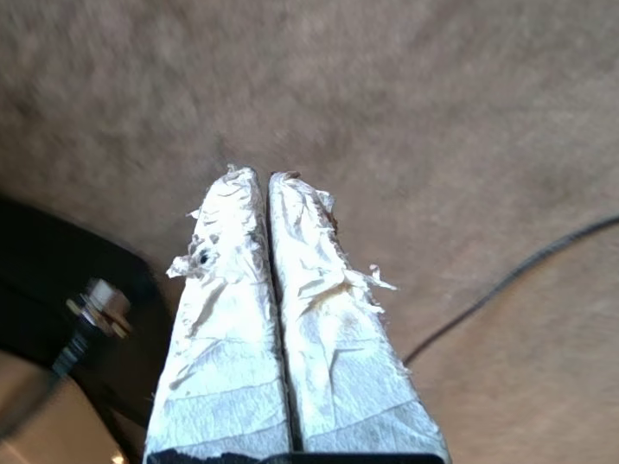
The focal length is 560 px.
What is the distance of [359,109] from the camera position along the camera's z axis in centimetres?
48.2

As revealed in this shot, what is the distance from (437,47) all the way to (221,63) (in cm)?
17.3

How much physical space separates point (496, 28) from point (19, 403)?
43.6 centimetres

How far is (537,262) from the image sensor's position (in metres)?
0.60

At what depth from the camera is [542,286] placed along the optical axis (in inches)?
24.45

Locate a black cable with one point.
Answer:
[566, 243]

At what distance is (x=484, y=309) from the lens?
630 millimetres

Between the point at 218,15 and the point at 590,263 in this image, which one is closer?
the point at 218,15

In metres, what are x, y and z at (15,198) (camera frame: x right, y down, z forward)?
(-0.278, -0.032, 0.490)

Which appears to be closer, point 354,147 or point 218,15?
point 218,15

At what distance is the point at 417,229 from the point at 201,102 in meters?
0.24

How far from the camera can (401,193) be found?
0.53 meters

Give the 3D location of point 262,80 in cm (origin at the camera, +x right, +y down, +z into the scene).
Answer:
(-4.0, -12.5, 45.8)

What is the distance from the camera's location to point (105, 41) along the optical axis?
424mm

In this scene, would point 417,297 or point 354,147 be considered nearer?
point 354,147

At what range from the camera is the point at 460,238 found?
0.57 metres

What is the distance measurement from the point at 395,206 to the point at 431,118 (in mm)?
89

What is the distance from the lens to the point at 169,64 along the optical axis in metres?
0.44
